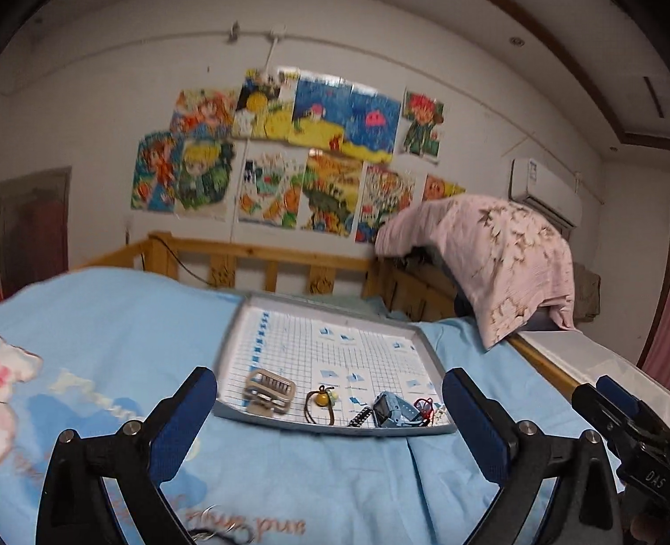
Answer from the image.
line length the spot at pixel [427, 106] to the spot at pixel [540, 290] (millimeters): 1092
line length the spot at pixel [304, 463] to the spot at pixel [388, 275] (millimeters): 1057
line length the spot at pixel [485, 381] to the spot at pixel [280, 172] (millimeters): 1088
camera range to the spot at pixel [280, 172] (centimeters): 113.0
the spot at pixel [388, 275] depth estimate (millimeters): 1245
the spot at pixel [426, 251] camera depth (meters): 0.927
